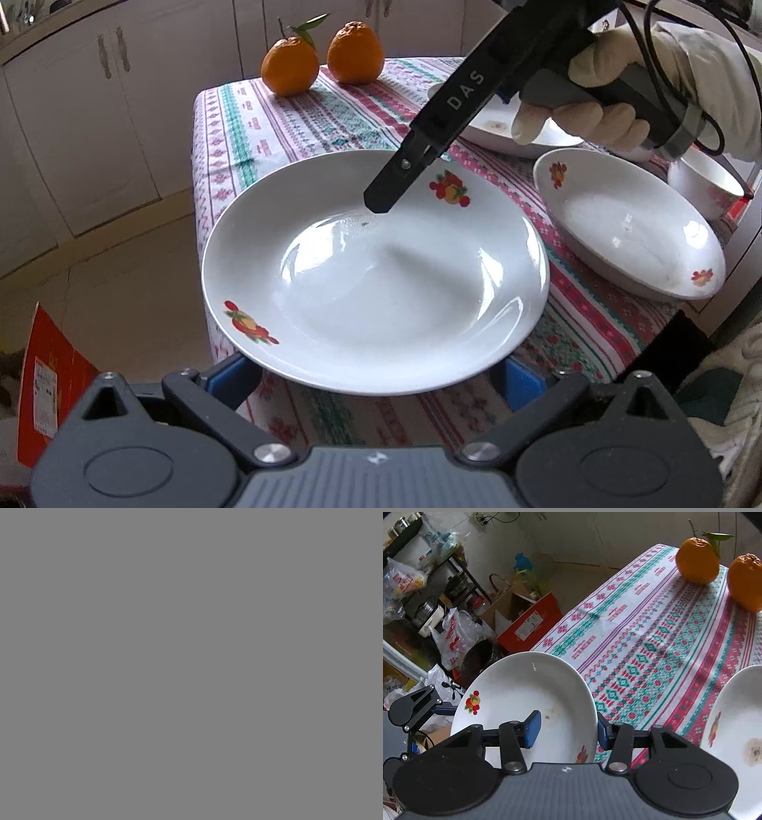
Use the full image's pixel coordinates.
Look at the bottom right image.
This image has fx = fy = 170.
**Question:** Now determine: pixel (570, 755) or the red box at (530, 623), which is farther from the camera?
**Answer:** The red box at (530, 623)

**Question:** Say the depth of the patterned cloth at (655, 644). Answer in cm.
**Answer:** 18.4 centimeters

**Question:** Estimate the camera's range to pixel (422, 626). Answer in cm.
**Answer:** 84.3 centimeters

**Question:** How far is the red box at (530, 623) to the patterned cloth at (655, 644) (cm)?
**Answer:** 62.2 centimeters

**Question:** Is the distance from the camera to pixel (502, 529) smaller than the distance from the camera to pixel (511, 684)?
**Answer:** No

